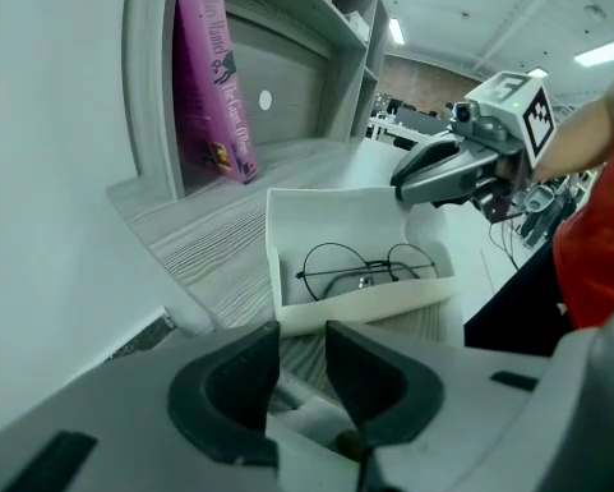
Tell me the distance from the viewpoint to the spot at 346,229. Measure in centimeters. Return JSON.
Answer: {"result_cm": 16.8}
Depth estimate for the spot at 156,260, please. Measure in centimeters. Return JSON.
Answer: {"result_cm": 14.0}
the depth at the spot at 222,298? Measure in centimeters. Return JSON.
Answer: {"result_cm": 13.0}
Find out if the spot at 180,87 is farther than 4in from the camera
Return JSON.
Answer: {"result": true}
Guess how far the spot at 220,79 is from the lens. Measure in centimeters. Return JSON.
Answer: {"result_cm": 14.1}
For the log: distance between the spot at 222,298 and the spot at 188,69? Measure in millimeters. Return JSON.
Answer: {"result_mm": 235}
